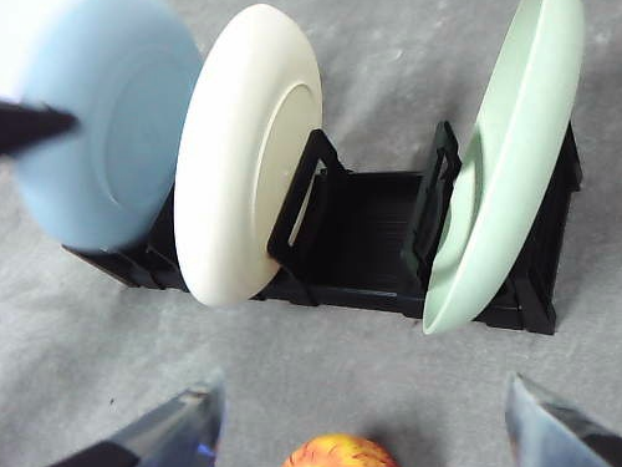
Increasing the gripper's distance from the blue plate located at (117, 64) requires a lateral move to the right.
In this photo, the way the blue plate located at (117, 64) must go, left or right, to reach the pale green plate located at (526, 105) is right.
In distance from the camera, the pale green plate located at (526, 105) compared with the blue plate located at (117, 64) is closer.
